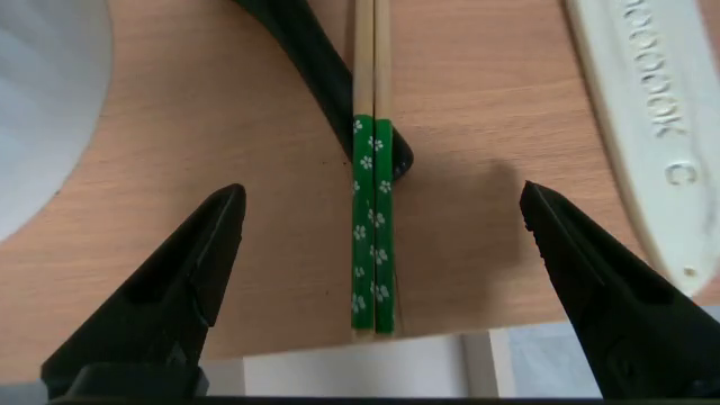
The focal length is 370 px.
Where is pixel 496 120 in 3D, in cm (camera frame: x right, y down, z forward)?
(5.8, -3.3, 15.5)

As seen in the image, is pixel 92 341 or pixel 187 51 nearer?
pixel 92 341

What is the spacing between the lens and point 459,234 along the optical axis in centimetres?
14.8

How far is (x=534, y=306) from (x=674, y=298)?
71mm

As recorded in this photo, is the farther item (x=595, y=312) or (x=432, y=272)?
(x=432, y=272)

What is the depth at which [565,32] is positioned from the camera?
0.16m

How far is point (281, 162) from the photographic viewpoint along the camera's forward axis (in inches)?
6.03

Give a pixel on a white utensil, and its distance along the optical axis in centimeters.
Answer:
[646, 124], 14.5 centimeters

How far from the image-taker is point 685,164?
0.464ft

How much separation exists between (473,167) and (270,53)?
0.326ft

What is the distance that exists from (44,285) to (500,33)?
0.22m

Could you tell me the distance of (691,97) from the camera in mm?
145

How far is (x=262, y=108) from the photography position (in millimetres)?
156

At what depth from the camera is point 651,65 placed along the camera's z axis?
0.482 ft

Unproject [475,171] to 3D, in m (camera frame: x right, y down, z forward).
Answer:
(0.048, -0.012, 0.152)

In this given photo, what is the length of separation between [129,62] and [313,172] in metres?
0.09

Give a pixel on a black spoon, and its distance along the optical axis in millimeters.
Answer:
(321,83), 140 millimeters

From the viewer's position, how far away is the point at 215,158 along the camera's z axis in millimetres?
154
